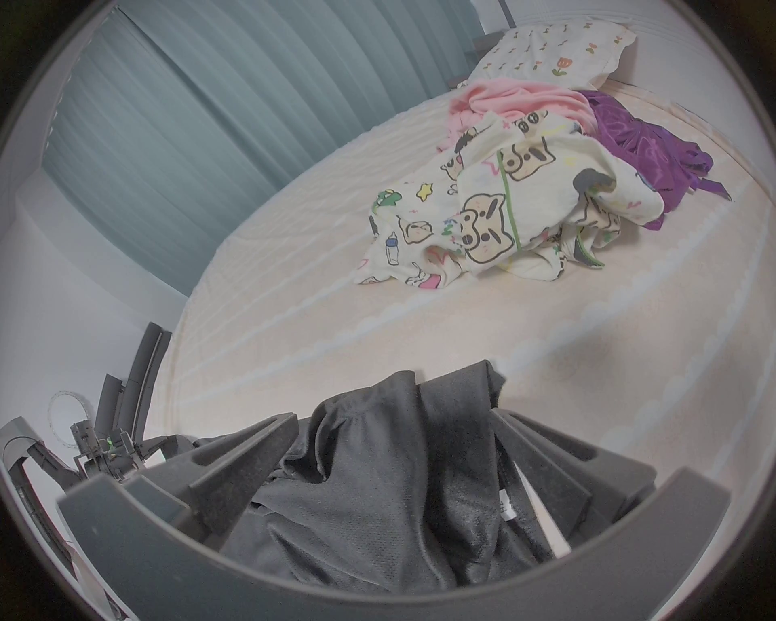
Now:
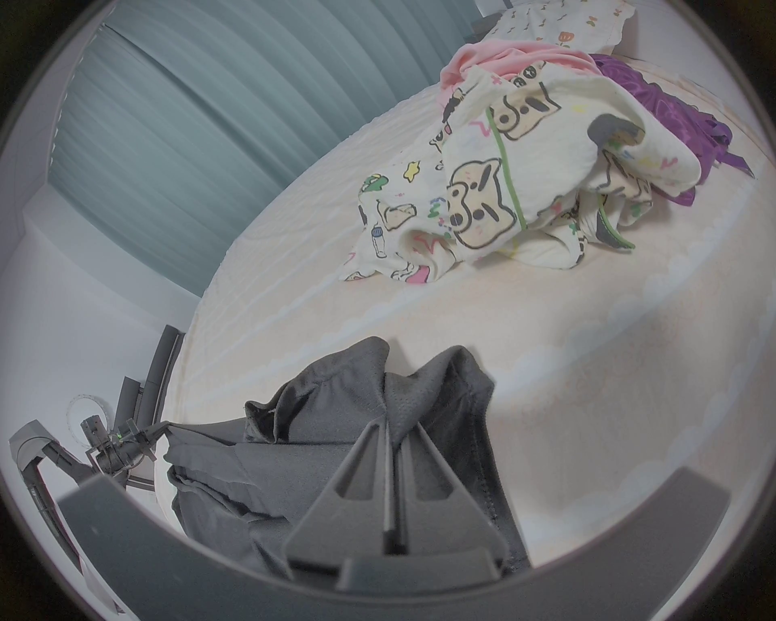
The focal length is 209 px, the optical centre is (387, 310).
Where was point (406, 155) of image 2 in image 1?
[418, 175]
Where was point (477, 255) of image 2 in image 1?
[481, 268]
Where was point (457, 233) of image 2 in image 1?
[467, 250]
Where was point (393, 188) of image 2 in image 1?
[407, 205]
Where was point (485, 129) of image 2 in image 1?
[495, 169]
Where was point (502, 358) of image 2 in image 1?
[501, 348]
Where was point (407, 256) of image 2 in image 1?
[423, 266]
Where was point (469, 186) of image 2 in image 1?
[479, 213]
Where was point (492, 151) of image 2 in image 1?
[499, 188]
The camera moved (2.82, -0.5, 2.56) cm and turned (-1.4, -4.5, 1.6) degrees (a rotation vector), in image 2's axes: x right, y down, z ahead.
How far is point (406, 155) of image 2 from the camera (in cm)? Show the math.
Same point in image 1: (418, 175)
Lens distortion: too large to triangulate
Estimated depth ≈ 17.6 cm
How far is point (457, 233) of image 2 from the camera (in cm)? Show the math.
Same point in image 1: (467, 250)
Lens distortion: small
Without the rotation = (467, 250) rotated by (1.4, 4.5, -1.6) degrees = (485, 240)
Shift in x = 485 - 457 = 28 px
Pixels from centre = 485 - 387 = 98 px
Depth = (focal length · move right - pixels from centre · move ahead) / shift = (209 · 2.82 - 98 · 2.56) / 28 = (589.38 - 250.88) / 28 = 338.5 / 28 = 12.1 cm
